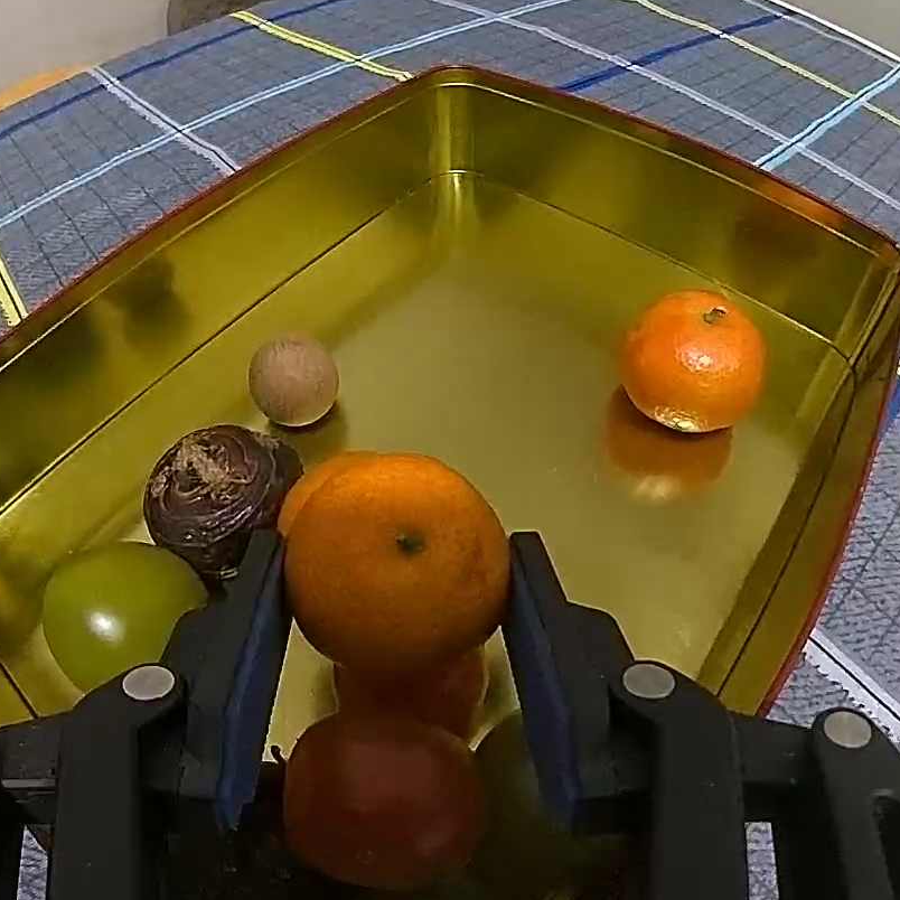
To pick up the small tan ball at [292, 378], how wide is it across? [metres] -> About 0.024m across.
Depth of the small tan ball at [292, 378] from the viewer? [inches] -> Roughly 6.9in.
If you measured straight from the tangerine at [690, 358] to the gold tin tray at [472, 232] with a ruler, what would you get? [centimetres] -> Straight line: 10.4cm.
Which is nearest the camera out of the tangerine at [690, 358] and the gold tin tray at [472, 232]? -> It looks like the tangerine is nearer.
